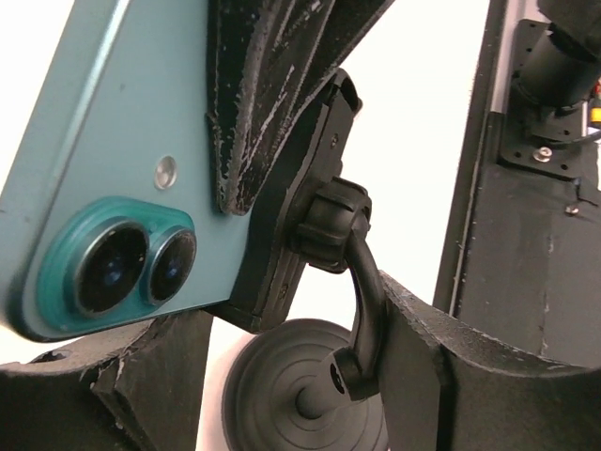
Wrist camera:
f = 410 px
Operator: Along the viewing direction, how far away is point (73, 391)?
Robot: 52 millimetres.
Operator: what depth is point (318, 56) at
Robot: Looks like 96 millimetres.
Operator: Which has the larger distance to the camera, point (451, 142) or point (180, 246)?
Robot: Point (451, 142) is farther.
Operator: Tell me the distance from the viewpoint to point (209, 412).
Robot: Approximately 273 millimetres.
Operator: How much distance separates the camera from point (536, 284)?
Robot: 312 millimetres.
